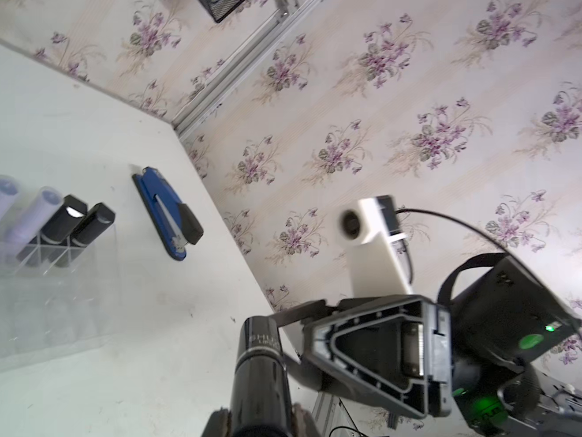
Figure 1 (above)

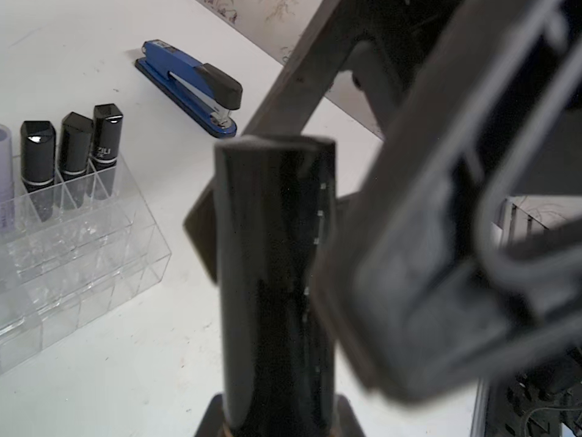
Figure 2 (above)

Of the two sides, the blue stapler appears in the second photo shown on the left.
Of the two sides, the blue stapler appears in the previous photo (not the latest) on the left.
